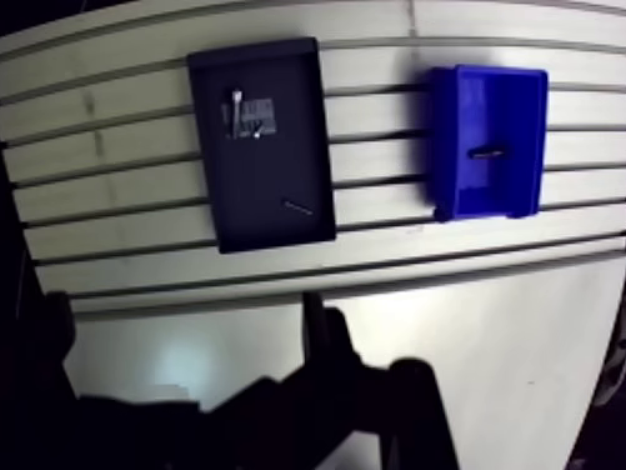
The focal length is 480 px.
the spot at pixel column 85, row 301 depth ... 0.539 metres.
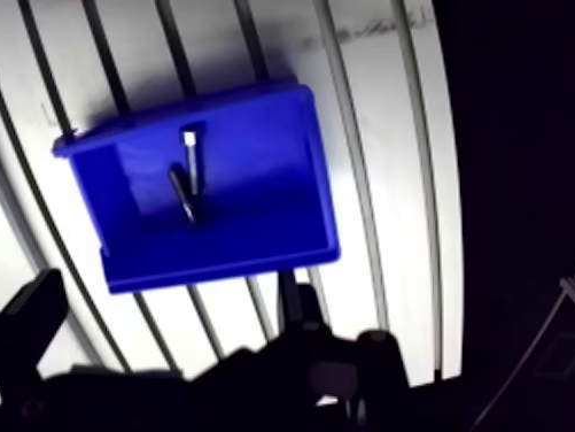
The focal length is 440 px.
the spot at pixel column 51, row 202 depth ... 0.318 metres.
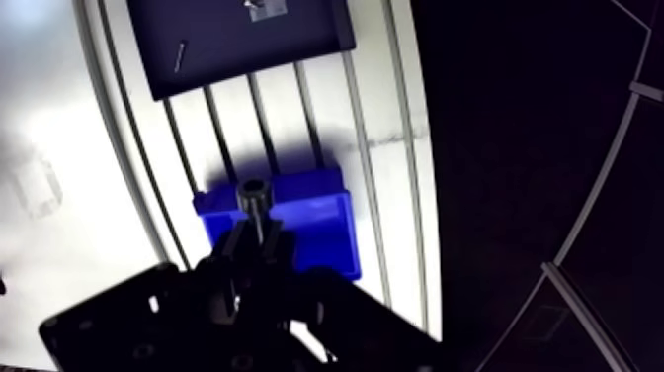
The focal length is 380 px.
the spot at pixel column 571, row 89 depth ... 1.247 metres.
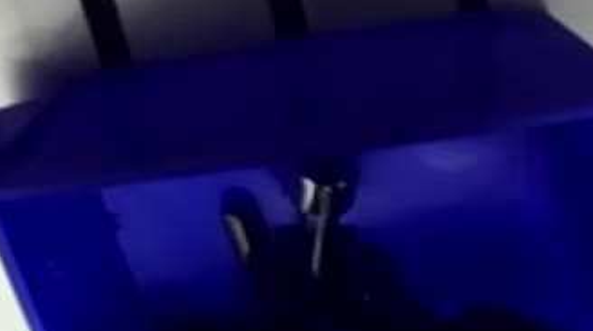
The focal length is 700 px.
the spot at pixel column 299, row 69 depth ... 0.158 metres.
